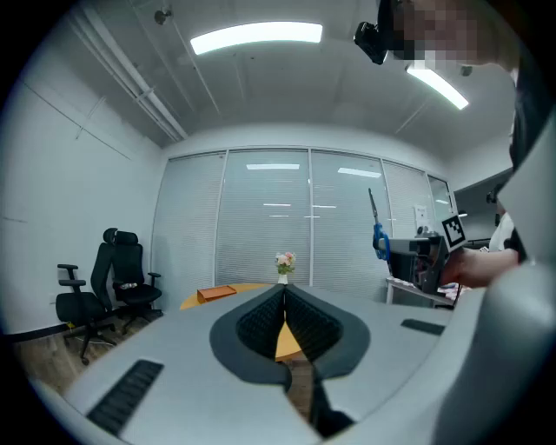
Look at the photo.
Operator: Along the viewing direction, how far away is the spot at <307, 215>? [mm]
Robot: Somewhere near 1466 millimetres.
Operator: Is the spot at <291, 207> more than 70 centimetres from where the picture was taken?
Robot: Yes
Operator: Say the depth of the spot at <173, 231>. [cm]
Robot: Somewhere near 147.0 centimetres.
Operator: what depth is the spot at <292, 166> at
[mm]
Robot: Depth: 1572 millimetres.
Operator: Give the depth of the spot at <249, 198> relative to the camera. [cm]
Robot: 151.3 centimetres.
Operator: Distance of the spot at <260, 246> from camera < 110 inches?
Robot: Yes
